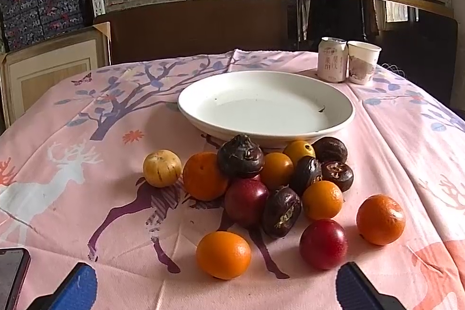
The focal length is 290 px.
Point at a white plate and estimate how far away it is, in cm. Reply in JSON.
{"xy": [276, 108], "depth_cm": 43.7}
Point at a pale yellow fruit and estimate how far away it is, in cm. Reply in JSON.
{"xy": [162, 166], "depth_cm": 29.0}
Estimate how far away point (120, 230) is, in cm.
26.1
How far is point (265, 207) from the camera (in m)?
0.231
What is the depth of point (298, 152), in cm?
29.4
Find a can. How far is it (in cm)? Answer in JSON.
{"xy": [332, 50], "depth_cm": 51.5}
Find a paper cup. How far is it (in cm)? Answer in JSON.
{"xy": [363, 54], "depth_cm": 49.5}
